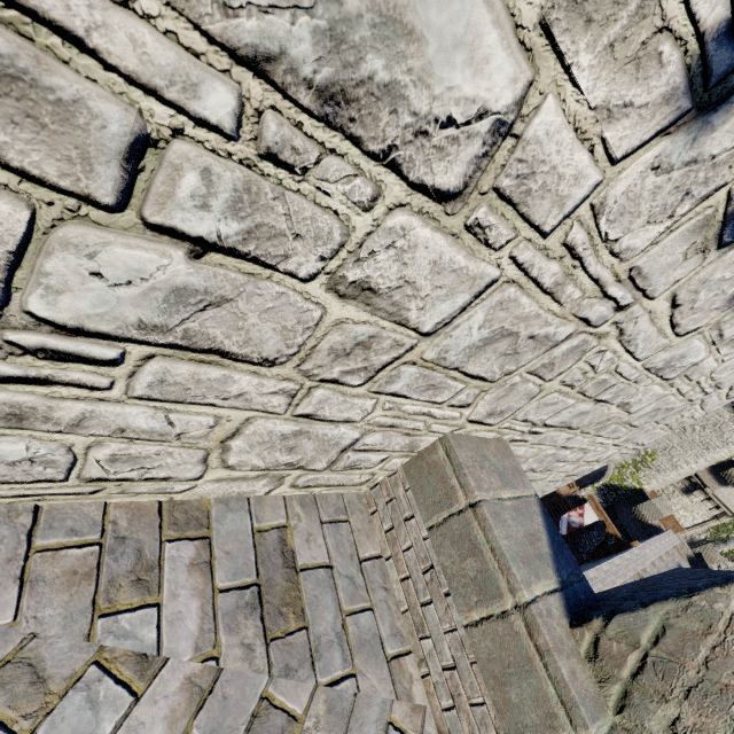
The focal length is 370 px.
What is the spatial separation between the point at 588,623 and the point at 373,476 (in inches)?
65.3

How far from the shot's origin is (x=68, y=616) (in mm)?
1689

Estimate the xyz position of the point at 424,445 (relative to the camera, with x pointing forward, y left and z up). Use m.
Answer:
(2.87, -0.45, -0.61)

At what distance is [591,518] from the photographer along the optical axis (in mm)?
23234

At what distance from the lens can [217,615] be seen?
206cm

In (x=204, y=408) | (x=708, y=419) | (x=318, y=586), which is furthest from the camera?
(x=708, y=419)

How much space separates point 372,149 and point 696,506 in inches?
1716

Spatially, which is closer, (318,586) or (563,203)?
(563,203)

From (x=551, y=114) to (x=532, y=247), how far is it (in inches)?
19.9

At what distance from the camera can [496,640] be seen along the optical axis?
7.36ft

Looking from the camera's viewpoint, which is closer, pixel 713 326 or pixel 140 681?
pixel 140 681

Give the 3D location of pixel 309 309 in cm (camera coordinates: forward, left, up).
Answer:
(139, 22, 22)

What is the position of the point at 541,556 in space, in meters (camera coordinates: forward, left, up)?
(2.53, -1.21, -1.31)

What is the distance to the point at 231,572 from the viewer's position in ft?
7.25

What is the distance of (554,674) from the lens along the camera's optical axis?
1.99 meters

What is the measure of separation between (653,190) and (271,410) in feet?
6.20

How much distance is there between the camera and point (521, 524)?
2.63 m

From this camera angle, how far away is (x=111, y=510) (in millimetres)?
2049

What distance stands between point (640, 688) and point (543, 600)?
21.6 inches

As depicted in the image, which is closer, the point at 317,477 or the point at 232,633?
the point at 232,633

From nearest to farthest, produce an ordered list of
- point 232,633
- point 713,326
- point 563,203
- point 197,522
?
1. point 563,203
2. point 232,633
3. point 197,522
4. point 713,326

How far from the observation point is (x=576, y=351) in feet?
7.79

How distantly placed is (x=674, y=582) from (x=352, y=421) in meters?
2.15
